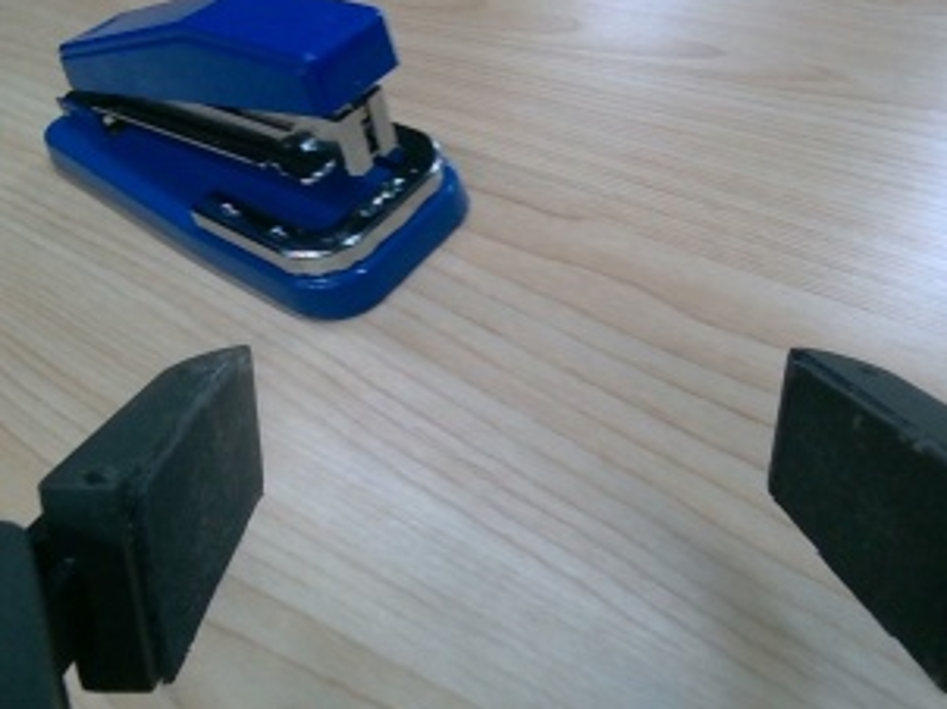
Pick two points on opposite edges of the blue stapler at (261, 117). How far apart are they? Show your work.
Physical span ≈ 10.3 cm
Edge pixels: (104, 24), (449, 230)
Span in pixels = √((449 - 104)² + (230 - 24)²) = 402 px
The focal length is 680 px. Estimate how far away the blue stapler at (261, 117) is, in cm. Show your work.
Depth = focal length × physical span / span in pixels = 680 × 10.3 / 402 = 17.4 cm
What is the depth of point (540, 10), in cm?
25.0
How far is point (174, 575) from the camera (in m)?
0.069
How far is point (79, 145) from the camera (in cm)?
20.1
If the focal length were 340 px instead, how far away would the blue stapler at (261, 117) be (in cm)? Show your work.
Depth = focal length × physical span / span in pixels = 340 × 10.3 / 402 = 8.7 cm
